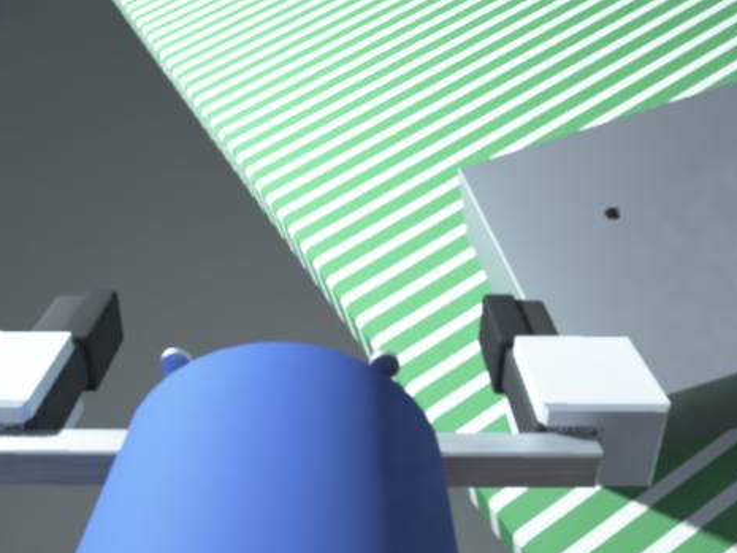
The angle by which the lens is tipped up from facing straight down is 38 degrees.
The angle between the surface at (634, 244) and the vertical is 90 degrees.
